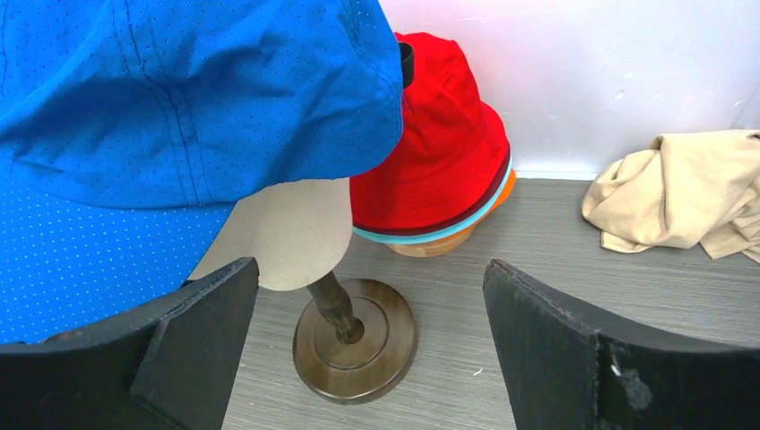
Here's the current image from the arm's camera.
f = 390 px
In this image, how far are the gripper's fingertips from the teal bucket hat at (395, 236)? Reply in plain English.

About 29.4 centimeters from the teal bucket hat at (395, 236).

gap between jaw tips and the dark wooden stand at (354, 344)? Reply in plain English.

The gap is 32.7 centimeters.

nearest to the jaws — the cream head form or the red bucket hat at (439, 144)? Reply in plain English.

I'd say the cream head form.

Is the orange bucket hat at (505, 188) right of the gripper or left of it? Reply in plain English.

The answer is right.

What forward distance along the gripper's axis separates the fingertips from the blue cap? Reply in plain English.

4.7 centimeters from the fingertips.

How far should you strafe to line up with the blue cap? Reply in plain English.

Roughly 7.2 centimeters left.

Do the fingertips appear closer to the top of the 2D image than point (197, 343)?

Yes.

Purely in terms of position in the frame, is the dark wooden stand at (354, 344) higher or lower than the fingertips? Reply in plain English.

The dark wooden stand at (354, 344) is lower in the frame.

